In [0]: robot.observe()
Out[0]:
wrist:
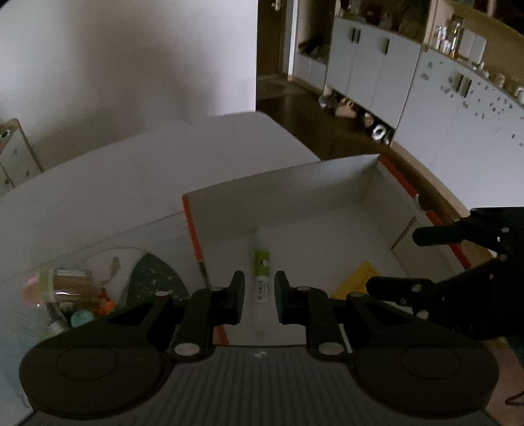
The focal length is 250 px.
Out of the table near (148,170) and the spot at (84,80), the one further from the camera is the spot at (84,80).
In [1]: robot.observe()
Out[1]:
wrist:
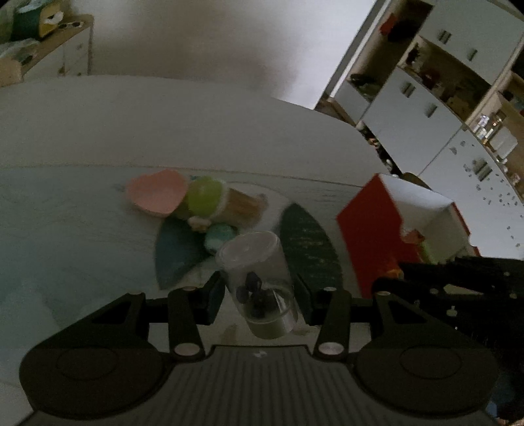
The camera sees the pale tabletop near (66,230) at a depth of 22 cm.
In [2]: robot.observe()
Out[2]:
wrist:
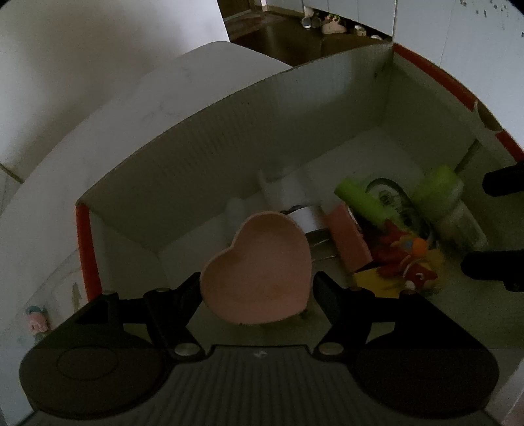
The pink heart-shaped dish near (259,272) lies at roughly 14 cm from the camera.
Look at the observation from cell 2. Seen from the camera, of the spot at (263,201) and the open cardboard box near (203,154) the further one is the spot at (263,201).
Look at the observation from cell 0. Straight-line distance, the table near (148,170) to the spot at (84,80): 84 cm.
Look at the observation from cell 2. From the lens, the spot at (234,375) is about 5 cm away.
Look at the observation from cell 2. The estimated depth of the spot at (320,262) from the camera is 19 cm.
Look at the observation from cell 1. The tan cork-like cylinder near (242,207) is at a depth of 27 cm.
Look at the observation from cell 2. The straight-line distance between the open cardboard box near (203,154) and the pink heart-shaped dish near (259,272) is 9 cm.
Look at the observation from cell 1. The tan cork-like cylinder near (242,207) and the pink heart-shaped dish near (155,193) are 10 cm apart.
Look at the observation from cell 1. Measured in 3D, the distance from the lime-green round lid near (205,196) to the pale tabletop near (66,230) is 17 cm.
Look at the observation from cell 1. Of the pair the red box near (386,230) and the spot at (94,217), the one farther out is the red box near (386,230).
